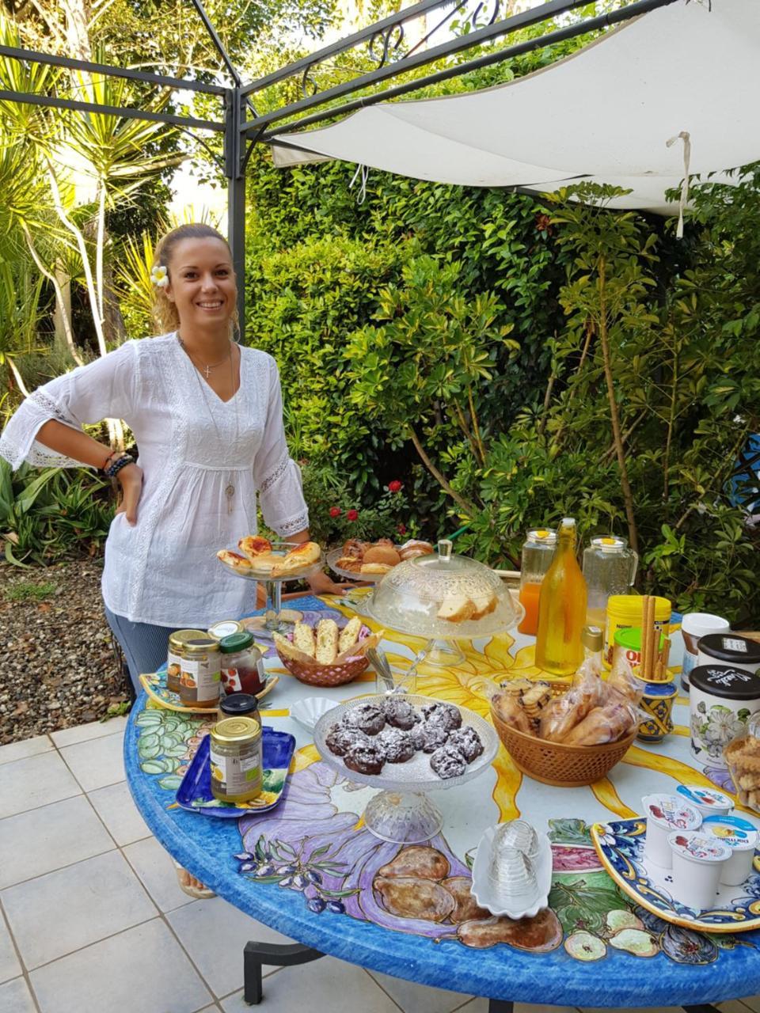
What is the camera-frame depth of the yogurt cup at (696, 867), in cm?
95.2
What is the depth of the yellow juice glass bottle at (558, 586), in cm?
167.8
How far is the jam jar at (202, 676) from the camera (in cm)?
144.9
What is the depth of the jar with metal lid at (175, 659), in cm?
148.1
